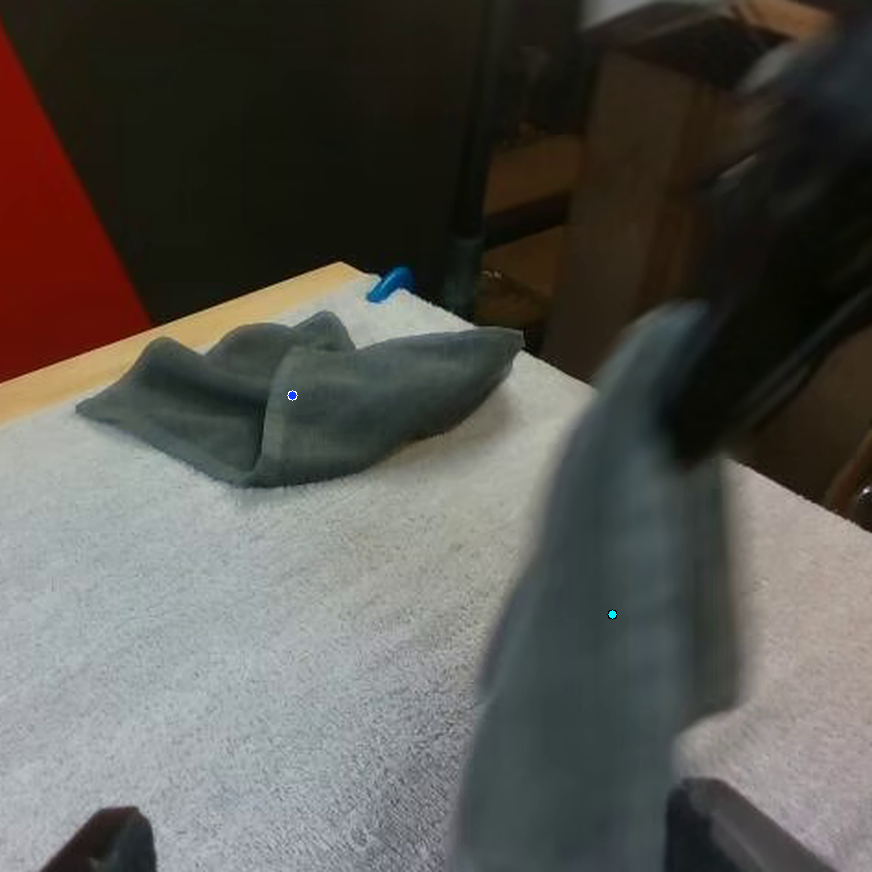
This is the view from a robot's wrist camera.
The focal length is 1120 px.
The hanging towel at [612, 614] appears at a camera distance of 29.9 cm.
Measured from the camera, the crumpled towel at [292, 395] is 67.9 cm away.
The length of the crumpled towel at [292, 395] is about 25.5 cm.
